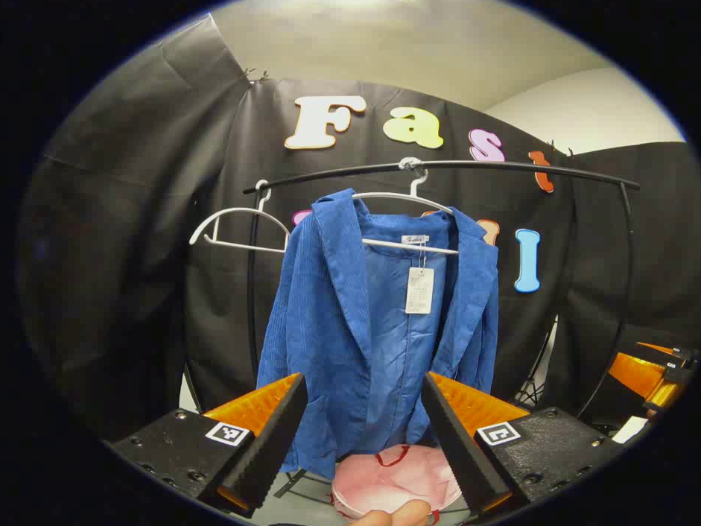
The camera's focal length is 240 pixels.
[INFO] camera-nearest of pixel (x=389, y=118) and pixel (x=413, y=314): pixel (x=413, y=314)
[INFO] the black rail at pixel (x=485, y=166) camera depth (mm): 335
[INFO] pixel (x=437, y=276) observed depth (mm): 397
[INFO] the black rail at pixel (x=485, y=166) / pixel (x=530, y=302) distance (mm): 732
